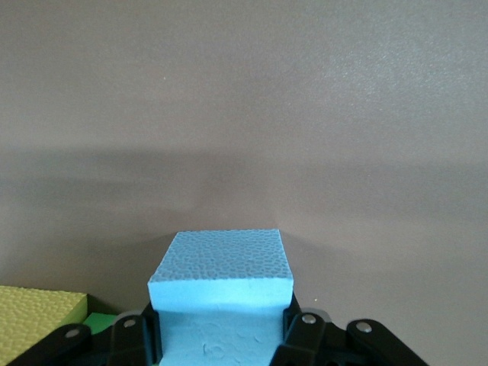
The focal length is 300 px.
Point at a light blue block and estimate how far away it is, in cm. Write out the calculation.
Location: (221, 285)
Edges: (150, 297), (290, 297)
Apparent span = 290 - 150 = 140 px
Real span ≈ 5.7 cm
Depth = focal length · real span / apparent span = 300 · 5.7 / 140 = 12.2 cm
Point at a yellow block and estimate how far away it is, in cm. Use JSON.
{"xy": [31, 313], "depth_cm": 17.3}
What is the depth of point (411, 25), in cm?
15.0
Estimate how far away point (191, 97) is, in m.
0.158
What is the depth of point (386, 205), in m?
0.171
